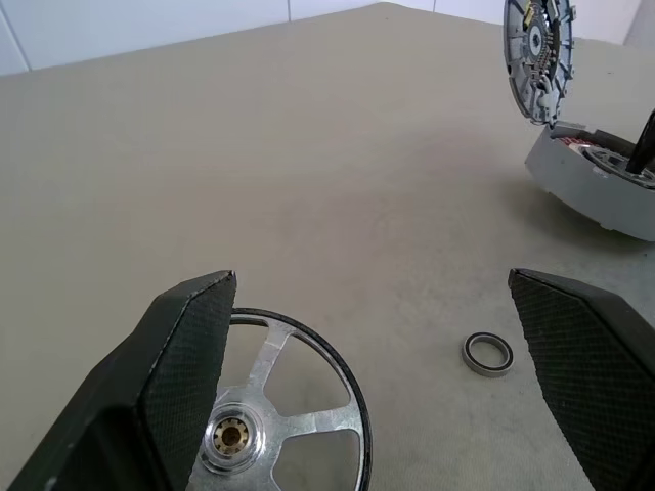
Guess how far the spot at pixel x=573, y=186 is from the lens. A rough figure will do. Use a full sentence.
Measured from the camera, the spot at pixel x=573, y=186 is 18 cm away.
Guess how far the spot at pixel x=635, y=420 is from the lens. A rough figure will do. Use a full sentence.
Measured from the camera, the spot at pixel x=635, y=420 is 6 cm away.
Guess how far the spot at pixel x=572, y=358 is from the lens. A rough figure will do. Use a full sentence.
Measured from the camera, the spot at pixel x=572, y=358 is 7 cm away.
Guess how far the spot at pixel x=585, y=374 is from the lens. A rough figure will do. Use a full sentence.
Measured from the camera, the spot at pixel x=585, y=374 is 7 cm away.
